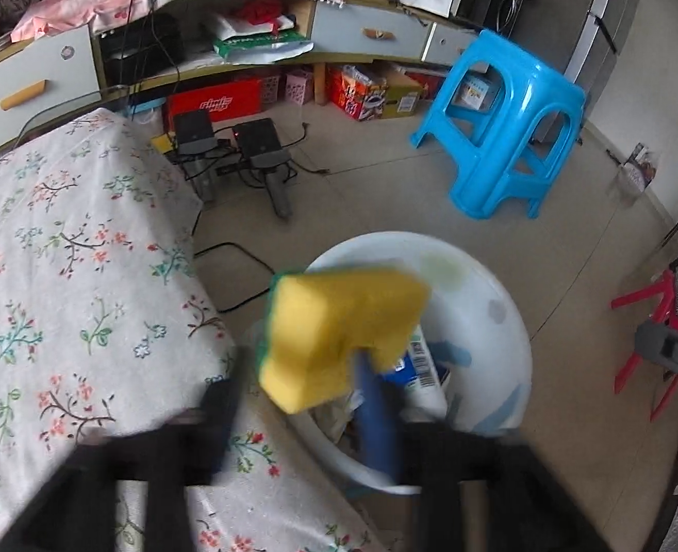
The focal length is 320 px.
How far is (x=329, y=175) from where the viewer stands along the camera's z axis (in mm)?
751

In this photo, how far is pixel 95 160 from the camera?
0.210 metres

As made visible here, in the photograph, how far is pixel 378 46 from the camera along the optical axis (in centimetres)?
80.7

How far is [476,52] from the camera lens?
24.64 inches

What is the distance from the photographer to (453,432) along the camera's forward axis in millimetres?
73

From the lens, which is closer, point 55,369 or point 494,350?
point 55,369

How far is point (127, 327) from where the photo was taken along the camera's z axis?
147mm

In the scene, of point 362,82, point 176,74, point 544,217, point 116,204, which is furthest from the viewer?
point 544,217

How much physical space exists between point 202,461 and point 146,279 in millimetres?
142

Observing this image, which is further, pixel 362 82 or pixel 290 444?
pixel 362 82

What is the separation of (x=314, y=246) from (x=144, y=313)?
0.474m

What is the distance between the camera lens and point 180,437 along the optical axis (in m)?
0.063

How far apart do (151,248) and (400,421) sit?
0.181m

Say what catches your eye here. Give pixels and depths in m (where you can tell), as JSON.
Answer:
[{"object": "floral sheet", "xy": [30, 287], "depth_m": 0.138}, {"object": "yellow sponge", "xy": [338, 335]}]

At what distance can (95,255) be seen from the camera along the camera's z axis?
164 millimetres

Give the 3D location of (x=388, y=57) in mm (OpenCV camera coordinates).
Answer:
(186, -719, 864)

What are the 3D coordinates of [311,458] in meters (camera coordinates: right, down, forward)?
(-0.012, 0.094, 0.144)

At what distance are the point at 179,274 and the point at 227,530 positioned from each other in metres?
0.148
